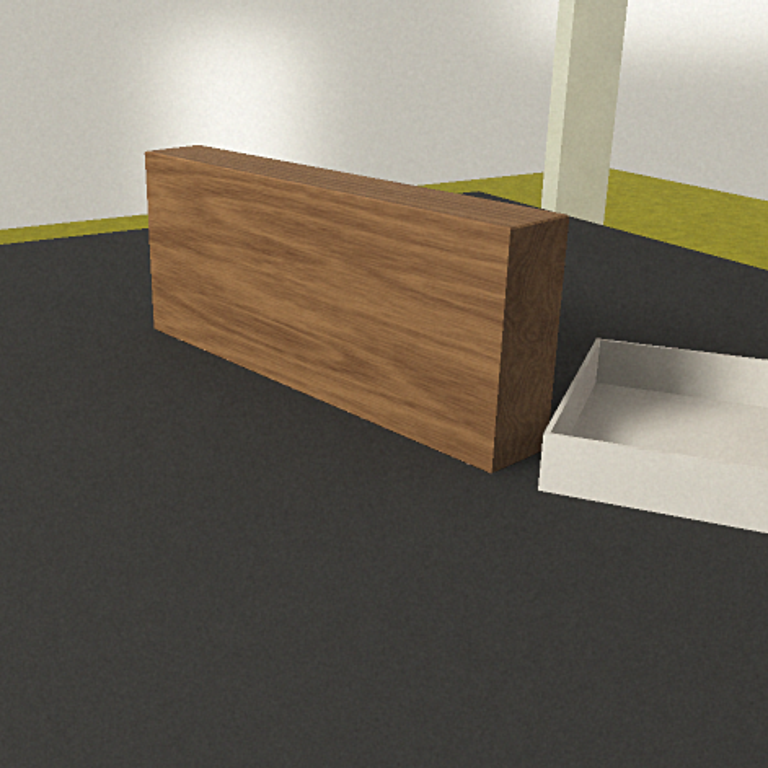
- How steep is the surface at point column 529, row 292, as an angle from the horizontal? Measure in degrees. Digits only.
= 90
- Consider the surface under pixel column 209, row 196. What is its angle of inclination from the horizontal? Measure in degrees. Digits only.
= 90
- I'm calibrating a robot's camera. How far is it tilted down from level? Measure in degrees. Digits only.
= 21
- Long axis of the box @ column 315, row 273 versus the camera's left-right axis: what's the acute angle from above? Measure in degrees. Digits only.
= 45
